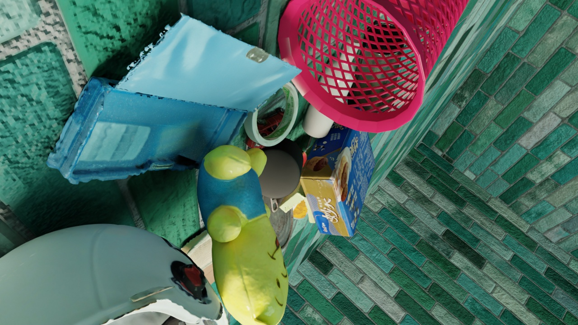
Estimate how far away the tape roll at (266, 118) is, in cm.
56.2
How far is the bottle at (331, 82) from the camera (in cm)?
68.7
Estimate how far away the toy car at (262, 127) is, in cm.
62.4
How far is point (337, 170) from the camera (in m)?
0.760
